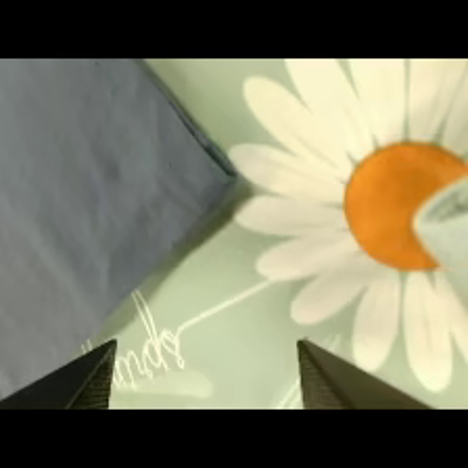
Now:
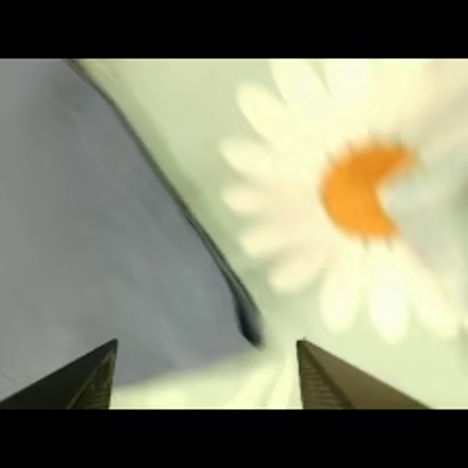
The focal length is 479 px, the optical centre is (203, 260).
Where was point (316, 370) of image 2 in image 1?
on the gripper
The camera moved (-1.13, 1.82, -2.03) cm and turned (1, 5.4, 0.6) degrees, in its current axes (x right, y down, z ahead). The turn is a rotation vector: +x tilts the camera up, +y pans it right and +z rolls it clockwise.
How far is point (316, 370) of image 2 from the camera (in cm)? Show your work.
Match in image 1: it moves with the camera, so can't triangulate
Depth ~ 17.2 cm
